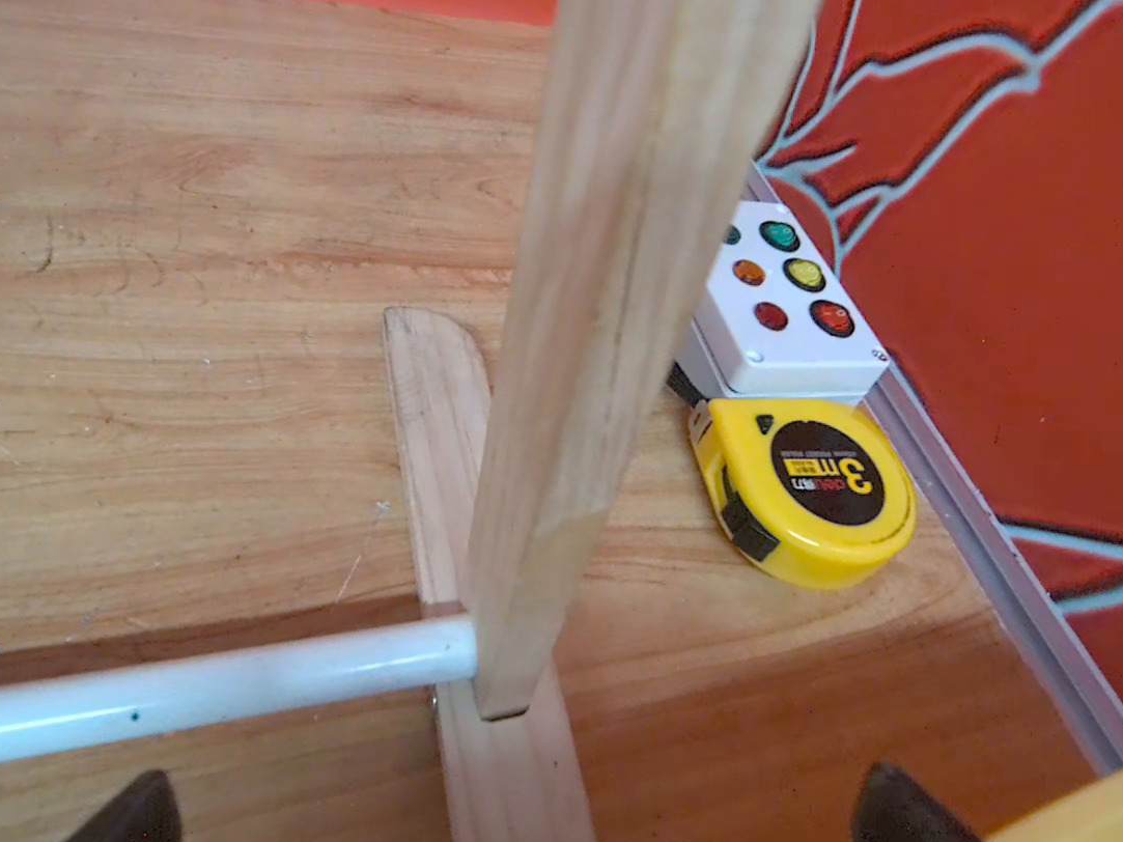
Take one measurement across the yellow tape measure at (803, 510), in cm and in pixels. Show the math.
Physical size ≈ 5.5 cm
Edges: (803, 400), (803, 586)
Size in the image = 586 − 400 = 186 px
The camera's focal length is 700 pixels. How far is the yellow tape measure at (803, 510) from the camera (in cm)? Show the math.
Distance = focal length × physical size / size in the image = 700 × 5.5 / 186 = 20.7 cm
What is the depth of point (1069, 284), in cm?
28.2
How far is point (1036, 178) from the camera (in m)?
0.291
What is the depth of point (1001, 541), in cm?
30.7
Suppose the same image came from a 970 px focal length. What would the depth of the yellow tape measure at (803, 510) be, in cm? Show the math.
Distance = focal length × physical size / size in the image = 970 × 5.5 / 186 = 28.7 cm
